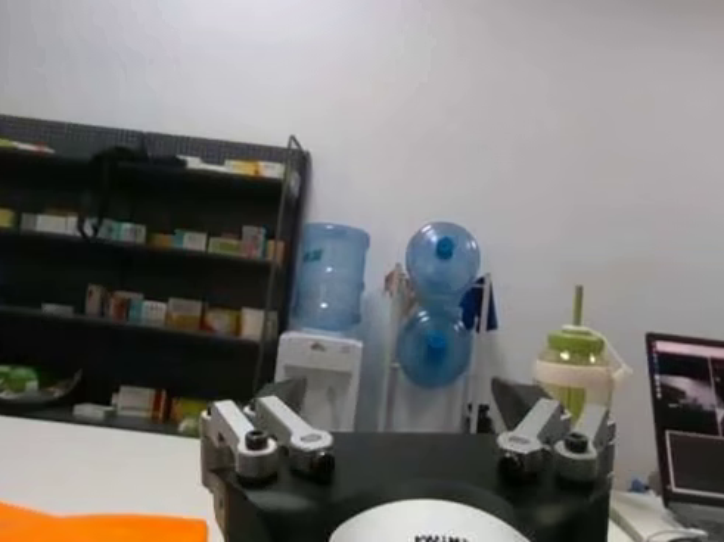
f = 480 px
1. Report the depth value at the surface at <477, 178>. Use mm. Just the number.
2082
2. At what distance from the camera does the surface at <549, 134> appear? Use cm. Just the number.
207.4
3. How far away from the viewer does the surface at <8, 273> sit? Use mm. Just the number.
2141
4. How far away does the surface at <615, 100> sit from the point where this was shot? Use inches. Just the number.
81.3
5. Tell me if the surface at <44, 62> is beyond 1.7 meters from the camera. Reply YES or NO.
YES.
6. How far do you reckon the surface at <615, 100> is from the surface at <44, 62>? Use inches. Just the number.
99.8
